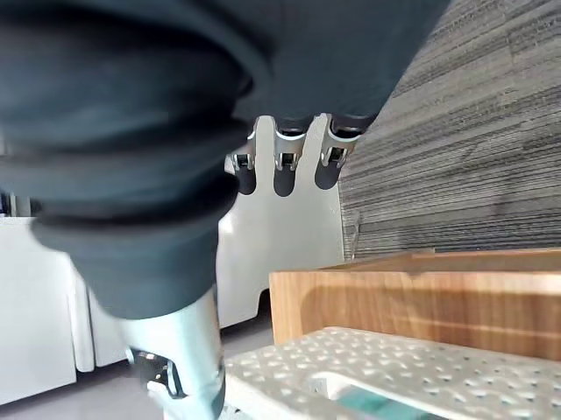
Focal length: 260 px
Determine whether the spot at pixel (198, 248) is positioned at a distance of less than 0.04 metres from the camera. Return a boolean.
false
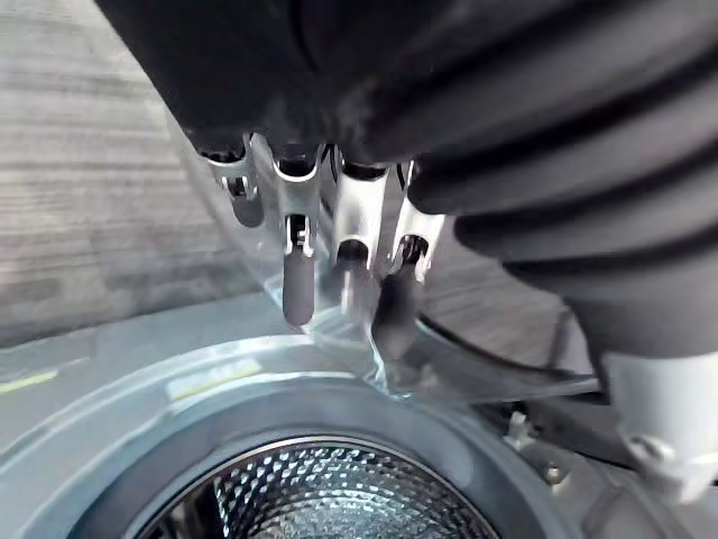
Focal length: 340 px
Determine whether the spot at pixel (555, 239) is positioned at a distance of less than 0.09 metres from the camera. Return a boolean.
true
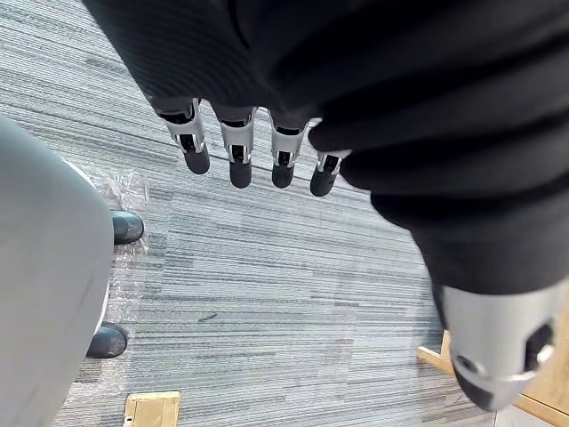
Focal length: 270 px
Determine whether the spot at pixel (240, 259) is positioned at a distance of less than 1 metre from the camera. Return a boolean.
true
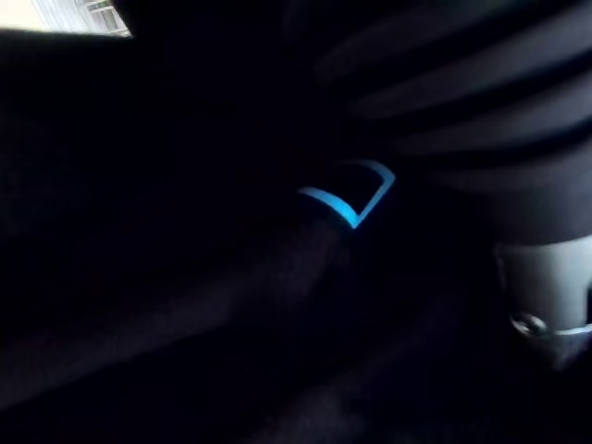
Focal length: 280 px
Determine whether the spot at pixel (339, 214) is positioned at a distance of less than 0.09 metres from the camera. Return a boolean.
true
